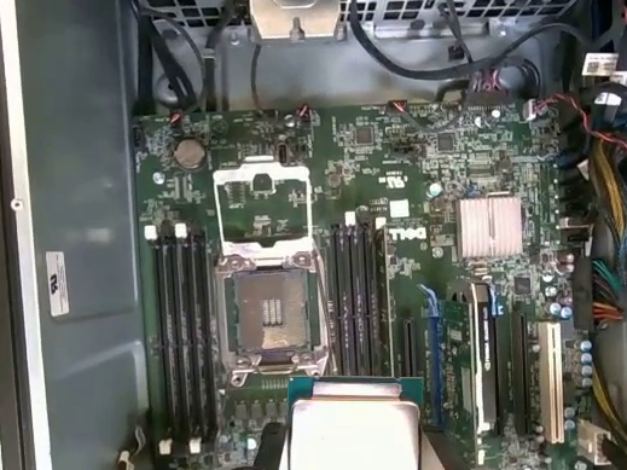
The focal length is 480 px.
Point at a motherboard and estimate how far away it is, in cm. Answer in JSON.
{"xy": [390, 238], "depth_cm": 34.3}
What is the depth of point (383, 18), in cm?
34.4
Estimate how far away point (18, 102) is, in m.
0.185
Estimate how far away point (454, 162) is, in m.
0.344
